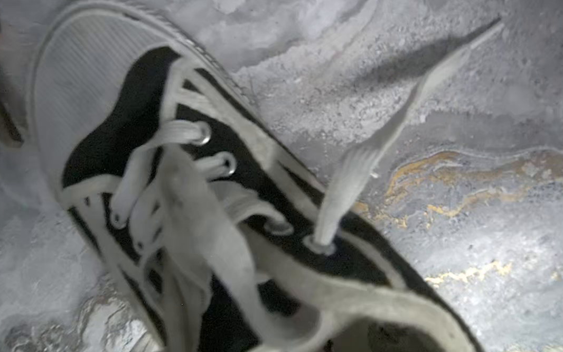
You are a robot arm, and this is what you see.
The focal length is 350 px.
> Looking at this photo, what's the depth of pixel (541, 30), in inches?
around 6.3 in
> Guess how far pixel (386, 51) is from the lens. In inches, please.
around 6.3 in
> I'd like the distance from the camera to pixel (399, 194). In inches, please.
around 6.5 in
